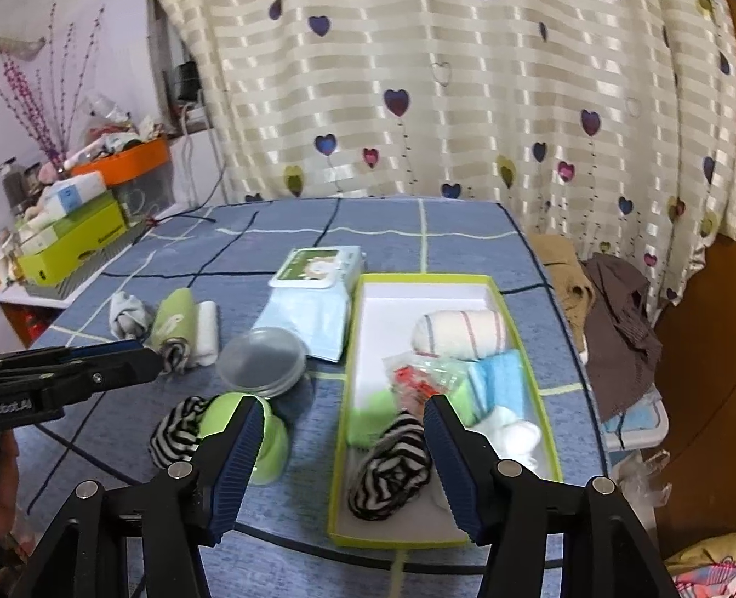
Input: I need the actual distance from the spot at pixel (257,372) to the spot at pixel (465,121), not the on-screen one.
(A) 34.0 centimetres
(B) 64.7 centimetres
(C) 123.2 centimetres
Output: B
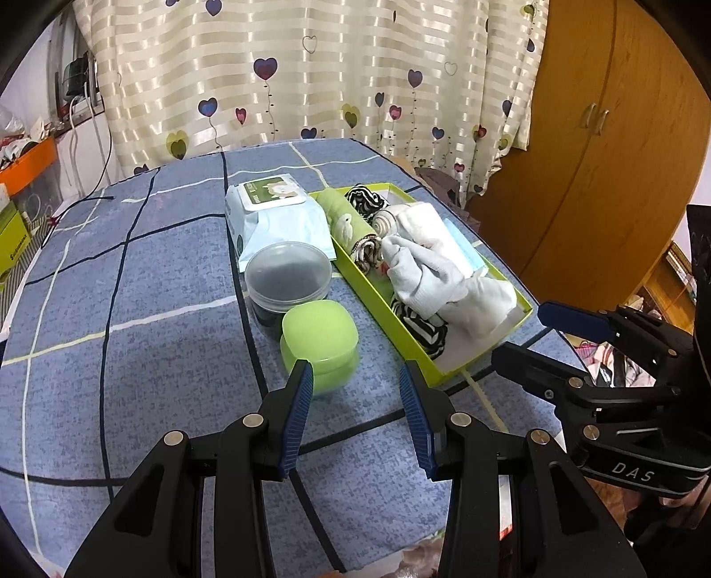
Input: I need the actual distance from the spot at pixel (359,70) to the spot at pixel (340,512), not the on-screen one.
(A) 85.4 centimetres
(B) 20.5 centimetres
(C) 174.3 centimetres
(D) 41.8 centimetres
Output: A
